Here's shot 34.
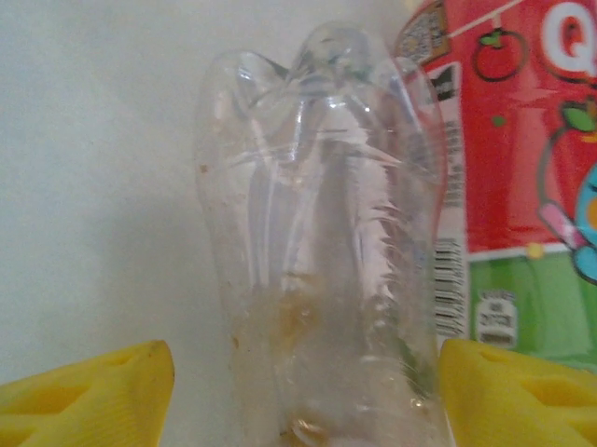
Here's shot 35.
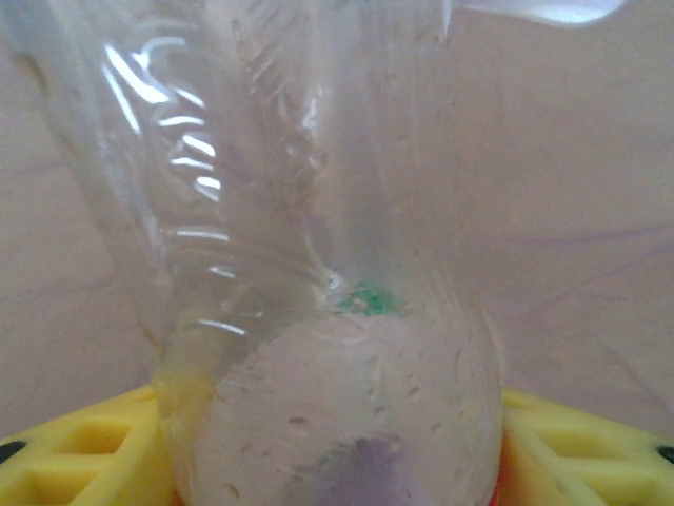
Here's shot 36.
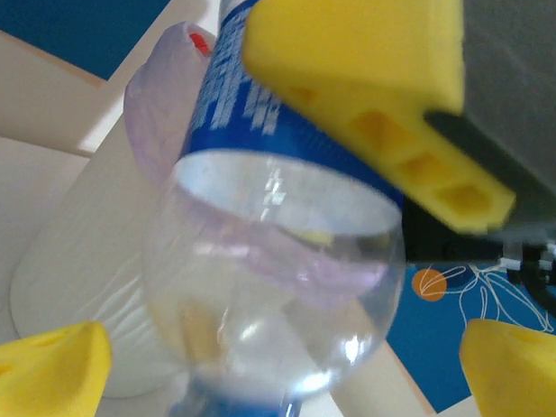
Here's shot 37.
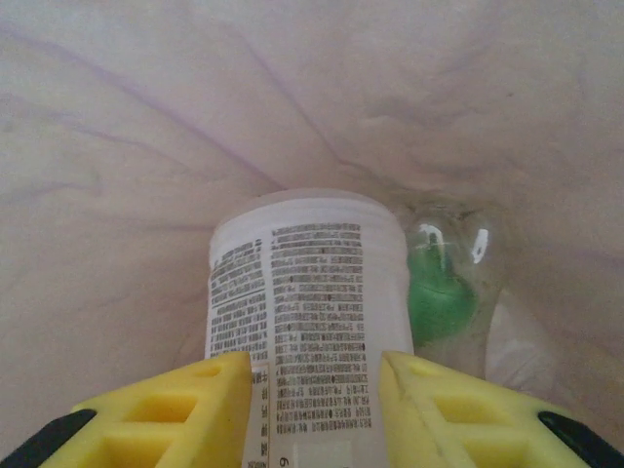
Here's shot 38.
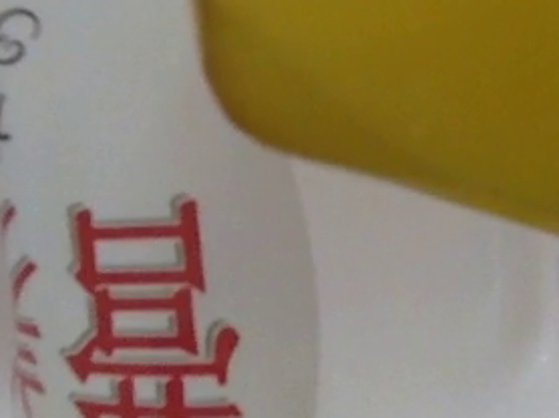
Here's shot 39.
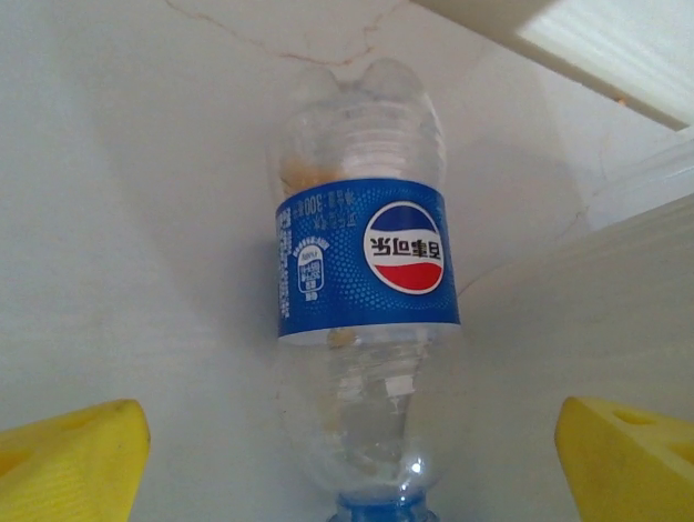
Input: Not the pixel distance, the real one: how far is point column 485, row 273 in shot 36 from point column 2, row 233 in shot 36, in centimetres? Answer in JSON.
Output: {"answer_cm": 71.5}
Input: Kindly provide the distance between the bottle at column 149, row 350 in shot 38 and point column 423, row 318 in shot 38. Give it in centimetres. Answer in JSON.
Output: {"answer_cm": 2.0}
